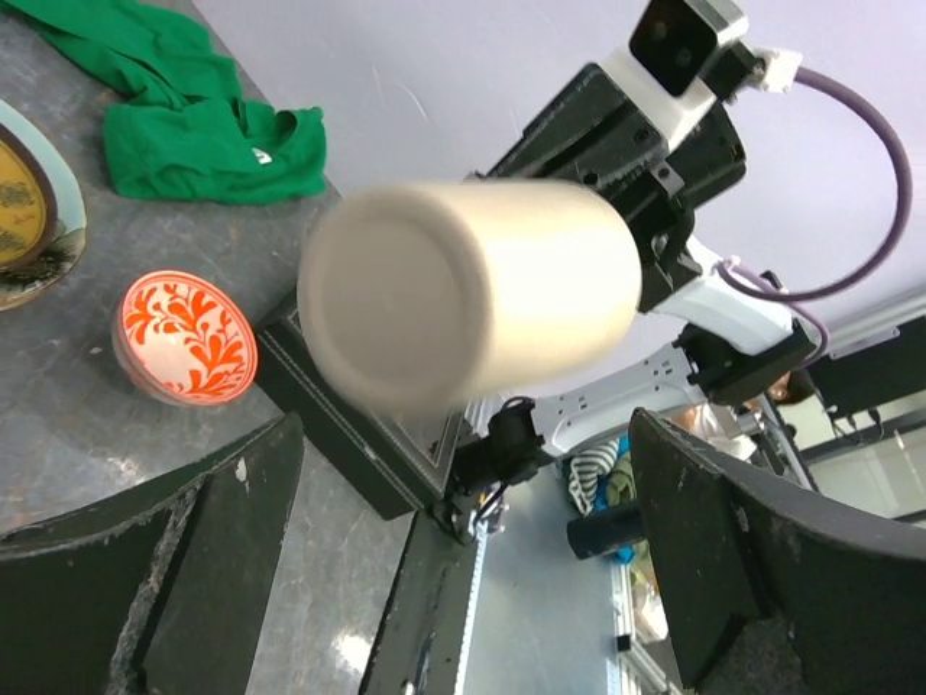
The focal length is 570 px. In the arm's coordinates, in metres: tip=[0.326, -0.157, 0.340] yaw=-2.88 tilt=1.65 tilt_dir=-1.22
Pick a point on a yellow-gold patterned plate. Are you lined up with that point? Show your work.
Yellow-gold patterned plate: pixel (26, 196)
Spot straight below the gripper: left of the picture
Error right in the picture ~ -0.138 m (as if seen from straight overhead; perspective puts the point's pixel right of the landing spot)
Error up in the picture ~ 0.275 m
Picture right, in the arm's axes = (cos(yaw), sin(yaw)) = (cos(-2.88), sin(-2.88)) = (-0.966, -0.259)
Picture up, in the arm's axes = (-sin(yaw), cos(yaw)) = (0.259, -0.966)
Move = error right * picture right + error up * picture up = -0.138 * (-0.966, -0.259) + 0.275 * (0.259, -0.966) = (0.205, -0.230) m
Goal = tip + move = (0.326, -0.157) + (0.205, -0.230) = (0.531, -0.387) m
Length of the move = sqrt(0.205**2 + (-0.230)**2) = 0.308 m
Lined up (within 0.02 m)? 0.308 >= 0.02, so no
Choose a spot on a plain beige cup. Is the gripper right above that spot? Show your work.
Plain beige cup: pixel (449, 296)
Spot straight below the gripper: left of the picture
Error right in the picture ~ -0.009 m (as if seen from straight overhead; perspective puts the point's pixel right of the landing spot)
Error up in the picture ~ 0.044 m
Picture right, in the arm's axes = (cos(yaw), sin(yaw)) = (cos(-2.88), sin(-2.88)) = (-0.966, -0.259)
Picture up, in the arm's axes = (-sin(yaw), cos(yaw)) = (0.259, -0.966)
Move = error right * picture right + error up * picture up = -0.009 * (-0.966, -0.259) + 0.044 * (0.259, -0.966) = (0.020, -0.040) m
Goal = tip + move = (0.326, -0.157) + (0.020, -0.040) = (0.346, -0.197) m
Length of the move = sqrt(0.020**2 + (-0.040)**2) = 0.045 m
Lined up (within 0.02 m)? 0.045 >= 0.02, so no
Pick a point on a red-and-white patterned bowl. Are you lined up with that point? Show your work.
Red-and-white patterned bowl: pixel (184, 343)
Spot straight below the gripper: left of the picture
Error right in the picture ~ 0.011 m
Error up in the picture ~ 0.256 m
Picture right, in the arm's axes = (cos(yaw), sin(yaw)) = (cos(-2.88), sin(-2.88)) = (-0.966, -0.259)
Picture up, in the arm's axes = (-sin(yaw), cos(yaw)) = (0.259, -0.966)
Move = error right * picture right + error up * picture up = 0.011 * (-0.966, -0.259) + 0.256 * (0.259, -0.966) = (0.056, -0.250) m
Goal = tip + move = (0.326, -0.157) + (0.056, -0.250) = (0.382, -0.407) m
Length of the move = sqrt(0.056**2 + (-0.250)**2) = 0.256 m
Lined up (within 0.02 m)? 0.256 >= 0.02, so no
